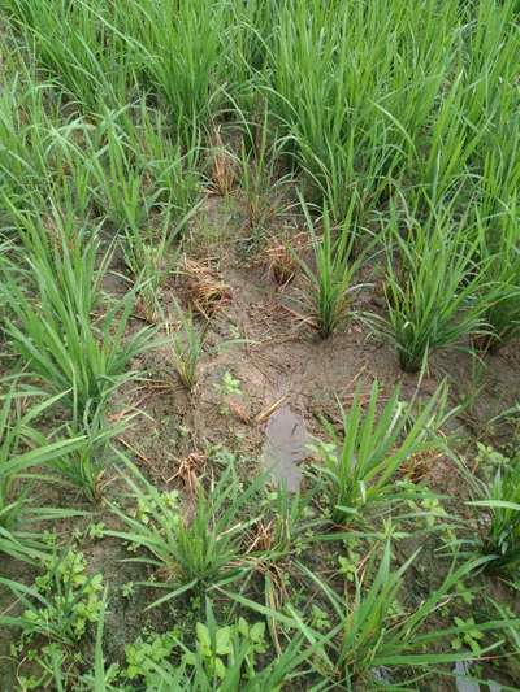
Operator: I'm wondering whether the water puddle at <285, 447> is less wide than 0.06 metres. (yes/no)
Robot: No.
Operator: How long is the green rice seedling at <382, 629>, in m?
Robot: Roughly 0.5 metres.
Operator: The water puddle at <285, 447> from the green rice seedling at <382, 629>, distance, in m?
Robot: Roughly 0.4 metres.
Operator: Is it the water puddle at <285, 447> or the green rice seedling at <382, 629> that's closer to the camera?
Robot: The green rice seedling.
